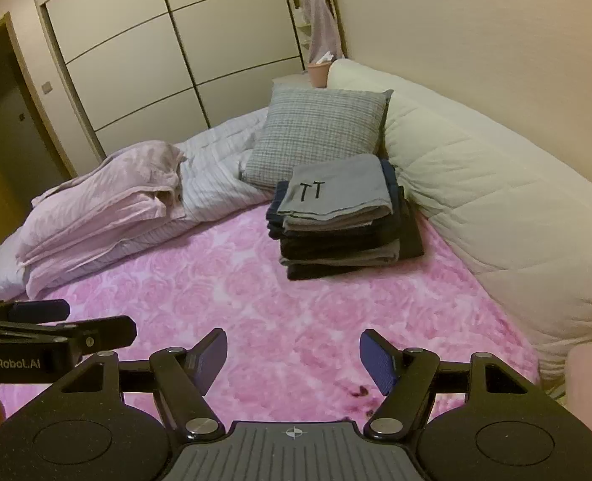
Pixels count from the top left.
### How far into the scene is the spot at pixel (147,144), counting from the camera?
109.9 cm.

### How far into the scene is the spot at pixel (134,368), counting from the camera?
7.7 cm.

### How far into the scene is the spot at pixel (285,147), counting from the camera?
92.9 cm.

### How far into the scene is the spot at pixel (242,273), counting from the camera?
81.8 cm.

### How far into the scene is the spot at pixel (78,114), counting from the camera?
186.2 cm.

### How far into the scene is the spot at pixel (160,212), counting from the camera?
89.7 cm.

